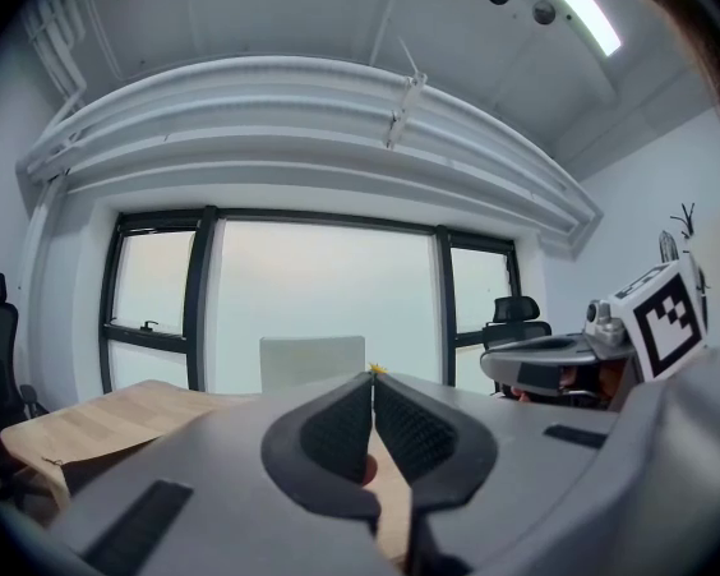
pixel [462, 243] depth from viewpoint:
57.1 inches
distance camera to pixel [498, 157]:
35.1 inches
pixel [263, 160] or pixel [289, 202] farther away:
Pixel [289, 202]
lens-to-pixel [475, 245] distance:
58.6 inches
